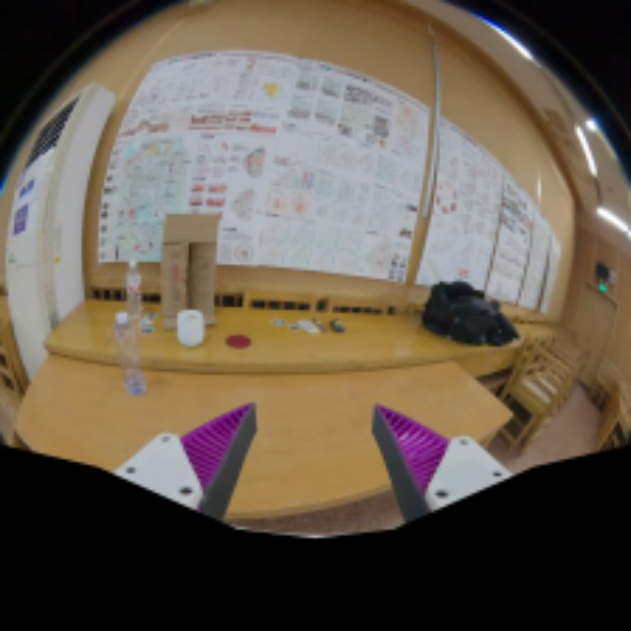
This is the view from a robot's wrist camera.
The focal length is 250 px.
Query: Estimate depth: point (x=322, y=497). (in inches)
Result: 15.8
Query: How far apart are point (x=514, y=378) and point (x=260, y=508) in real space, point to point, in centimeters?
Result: 197.6
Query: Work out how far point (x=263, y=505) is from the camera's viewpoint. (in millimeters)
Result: 359
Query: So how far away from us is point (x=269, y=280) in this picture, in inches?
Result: 45.5
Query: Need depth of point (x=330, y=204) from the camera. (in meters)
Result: 1.077
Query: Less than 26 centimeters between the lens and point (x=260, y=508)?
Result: no
